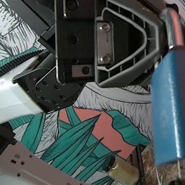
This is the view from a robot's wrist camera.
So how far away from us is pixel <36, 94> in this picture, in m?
0.325 m

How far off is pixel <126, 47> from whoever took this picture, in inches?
6.7 in

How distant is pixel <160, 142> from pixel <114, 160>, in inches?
25.4 in

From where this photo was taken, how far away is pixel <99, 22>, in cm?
17.2 cm

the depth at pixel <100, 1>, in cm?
17.1 cm

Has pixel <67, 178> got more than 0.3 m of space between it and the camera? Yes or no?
Yes

